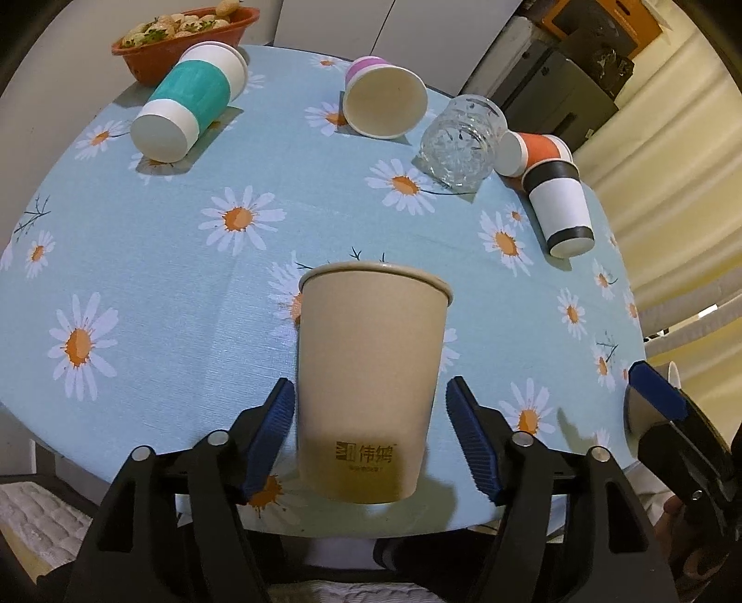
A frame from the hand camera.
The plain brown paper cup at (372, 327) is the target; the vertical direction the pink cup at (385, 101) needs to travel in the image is down.
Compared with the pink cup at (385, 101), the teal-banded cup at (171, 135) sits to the left in the photo.
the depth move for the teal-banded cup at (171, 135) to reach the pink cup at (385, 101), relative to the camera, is farther
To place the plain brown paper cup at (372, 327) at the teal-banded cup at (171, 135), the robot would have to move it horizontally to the left in the image.
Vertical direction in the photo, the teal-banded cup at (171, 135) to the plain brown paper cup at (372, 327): down.
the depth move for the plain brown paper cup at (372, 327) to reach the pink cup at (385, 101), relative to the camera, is farther
